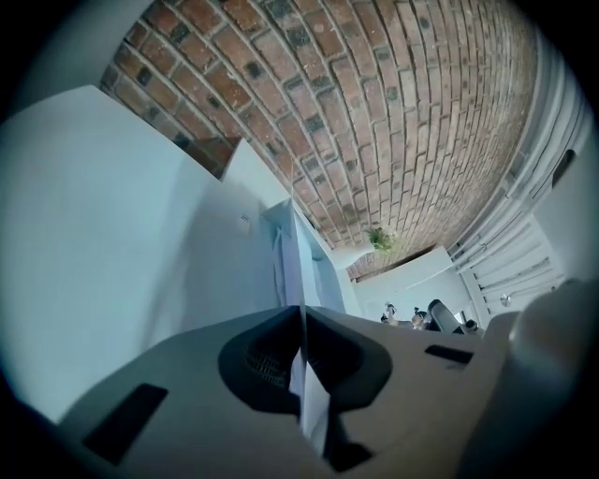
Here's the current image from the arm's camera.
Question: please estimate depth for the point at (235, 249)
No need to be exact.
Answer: 16 cm

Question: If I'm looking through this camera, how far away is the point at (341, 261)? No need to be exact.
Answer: 64 cm

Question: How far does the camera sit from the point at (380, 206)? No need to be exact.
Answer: 64 cm

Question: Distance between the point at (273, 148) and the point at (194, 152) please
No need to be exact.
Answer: 22 cm

